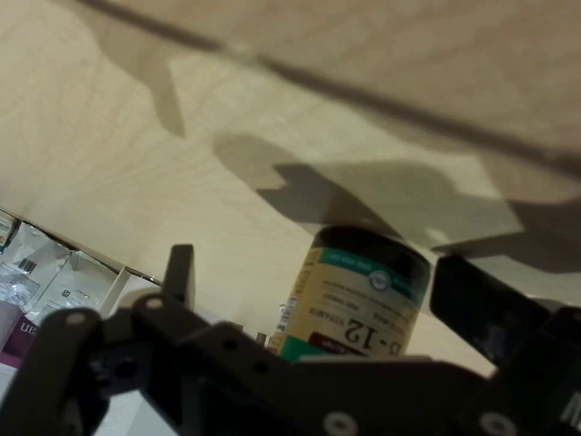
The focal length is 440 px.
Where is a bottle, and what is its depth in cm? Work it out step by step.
Position in the image: (351, 302)
Edge pixels: (295, 281), (413, 329)
Apparent span = √((413 − 295)² + (329 − 281)²) = 127 px
Actual span ≈ 4.3 cm
Distance from the camera = focal length × actual span / apparent span = 440 × 4.3 / 127 = 14.9 cm
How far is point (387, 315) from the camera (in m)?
0.146
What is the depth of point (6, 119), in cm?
25.0
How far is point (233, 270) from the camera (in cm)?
37.8
